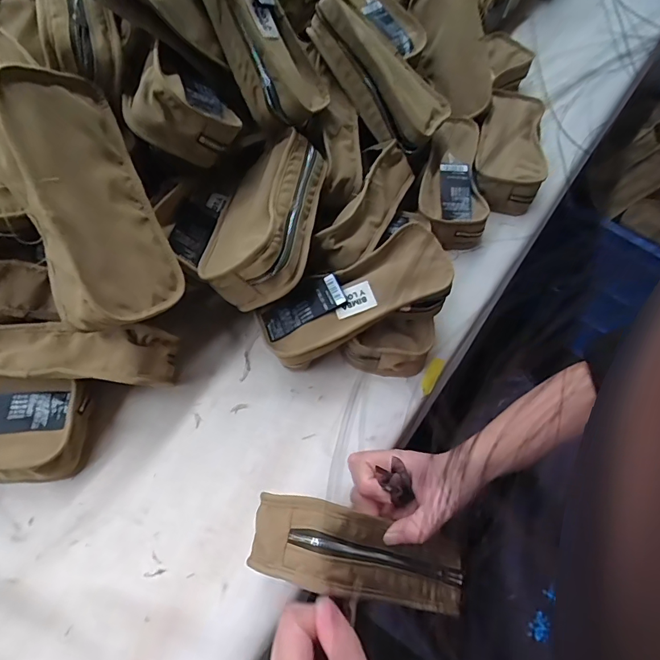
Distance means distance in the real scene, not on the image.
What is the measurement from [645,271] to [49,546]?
1.22 m

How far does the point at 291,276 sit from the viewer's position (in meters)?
0.37

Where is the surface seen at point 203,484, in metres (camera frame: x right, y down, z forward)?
(-0.116, 0.141, 0.390)

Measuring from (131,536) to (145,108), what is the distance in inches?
14.21

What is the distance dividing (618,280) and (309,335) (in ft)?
3.21

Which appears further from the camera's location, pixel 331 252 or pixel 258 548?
pixel 331 252

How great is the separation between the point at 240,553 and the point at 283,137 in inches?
15.86

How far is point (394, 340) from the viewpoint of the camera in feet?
1.36

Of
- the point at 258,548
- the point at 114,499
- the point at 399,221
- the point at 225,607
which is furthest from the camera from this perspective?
the point at 399,221

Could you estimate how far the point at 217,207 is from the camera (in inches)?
17.83

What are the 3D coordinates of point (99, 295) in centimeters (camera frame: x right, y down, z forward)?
(-17.0, -2.6, 31.4)

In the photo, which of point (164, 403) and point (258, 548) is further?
point (164, 403)

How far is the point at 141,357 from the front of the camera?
1.176 feet

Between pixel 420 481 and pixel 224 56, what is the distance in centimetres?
42.4

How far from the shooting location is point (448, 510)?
12.85 inches

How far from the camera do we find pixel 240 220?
0.41 metres

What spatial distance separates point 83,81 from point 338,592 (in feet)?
1.37

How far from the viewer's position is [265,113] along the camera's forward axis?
0.43 m

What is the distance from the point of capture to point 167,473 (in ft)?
1.29

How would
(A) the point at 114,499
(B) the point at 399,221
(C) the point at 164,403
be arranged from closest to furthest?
(A) the point at 114,499 → (C) the point at 164,403 → (B) the point at 399,221

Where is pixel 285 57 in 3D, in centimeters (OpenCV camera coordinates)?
(-4.4, -27.1, 42.4)

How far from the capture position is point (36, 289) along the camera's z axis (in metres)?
0.37

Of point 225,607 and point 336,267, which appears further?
point 336,267
